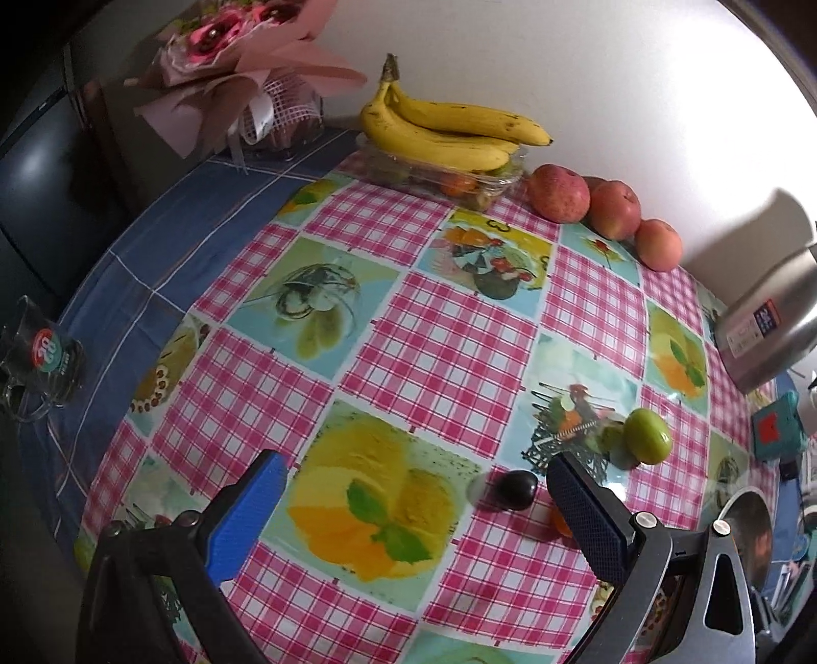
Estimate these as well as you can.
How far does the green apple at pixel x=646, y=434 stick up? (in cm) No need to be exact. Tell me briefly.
It stands 3 centimetres high.

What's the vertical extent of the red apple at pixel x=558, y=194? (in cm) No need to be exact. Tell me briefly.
Its top is 6 centimetres up.

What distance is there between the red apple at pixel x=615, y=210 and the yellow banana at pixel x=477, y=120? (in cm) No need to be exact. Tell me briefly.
Close to 19 centimetres.

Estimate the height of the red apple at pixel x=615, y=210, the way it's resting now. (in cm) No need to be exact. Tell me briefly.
Its top is 6 centimetres up.

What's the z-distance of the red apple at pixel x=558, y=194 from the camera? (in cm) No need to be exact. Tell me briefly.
It's 29 centimetres away.

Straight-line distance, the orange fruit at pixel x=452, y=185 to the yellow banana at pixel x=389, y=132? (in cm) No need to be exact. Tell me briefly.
Estimated: 9 centimetres.

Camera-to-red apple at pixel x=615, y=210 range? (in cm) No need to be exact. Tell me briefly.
Maybe 29 centimetres.

